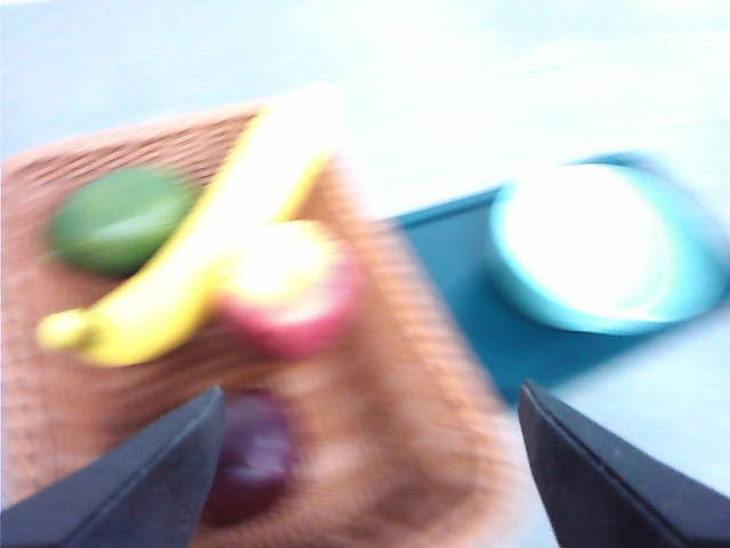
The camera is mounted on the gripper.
<question>Which way, and how far, should the hand shift sideways to be centered on the banana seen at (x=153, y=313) in centimetres? Just the number. Use signs: + is right.</question>
<answer>-11.1</answer>
<question>Can you tell how far the green fruit is from the camera in centimetres? Just the number.</question>
<answer>28.8</answer>
<question>How far ahead of your fingertips is the banana, counting only the way the gripper faces in centimetres? Just the number.</question>
<answer>13.1</answer>
<question>The gripper needs to line up with the green fruit; what side-to-side move does that take in centimetres? Just the number. Positive means right.</question>
<answer>-14.3</answer>
